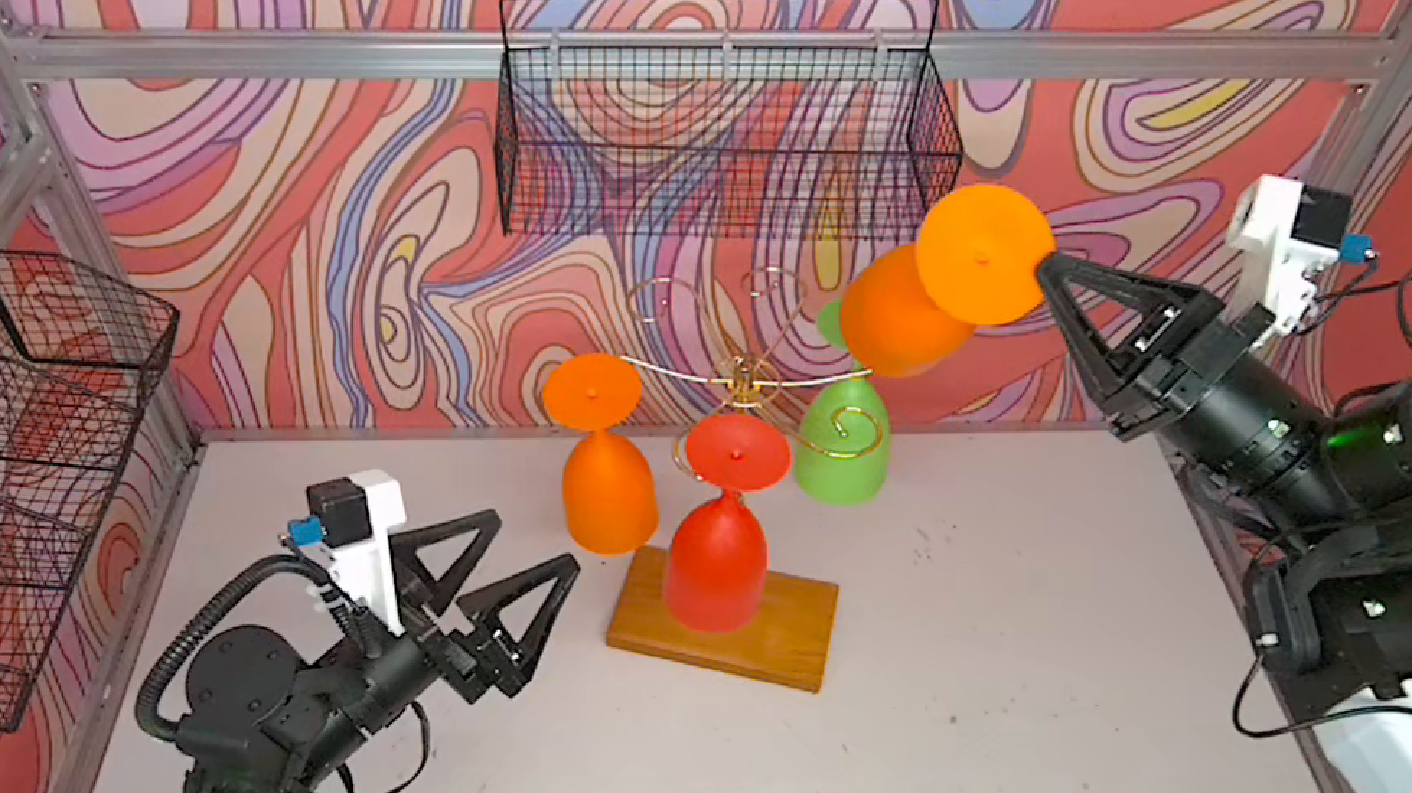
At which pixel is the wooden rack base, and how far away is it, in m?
(791, 638), 1.043 m
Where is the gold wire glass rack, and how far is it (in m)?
(772, 299), 1.160 m
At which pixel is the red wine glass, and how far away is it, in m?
(716, 548), 0.799 m
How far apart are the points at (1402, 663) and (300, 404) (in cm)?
109.9
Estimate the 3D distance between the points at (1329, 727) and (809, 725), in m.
0.530
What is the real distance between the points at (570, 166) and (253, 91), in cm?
29.9
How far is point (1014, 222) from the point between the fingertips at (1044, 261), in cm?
2.6
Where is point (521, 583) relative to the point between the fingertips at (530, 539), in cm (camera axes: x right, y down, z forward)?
0.2, 2.5, -6.2
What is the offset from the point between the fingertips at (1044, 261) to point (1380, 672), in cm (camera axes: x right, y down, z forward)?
11.9, 20.8, -8.7
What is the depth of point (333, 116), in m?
0.991
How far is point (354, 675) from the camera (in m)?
0.612
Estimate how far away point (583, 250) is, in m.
1.112
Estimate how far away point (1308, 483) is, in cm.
51.7
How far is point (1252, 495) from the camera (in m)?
0.535
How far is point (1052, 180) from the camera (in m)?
1.056
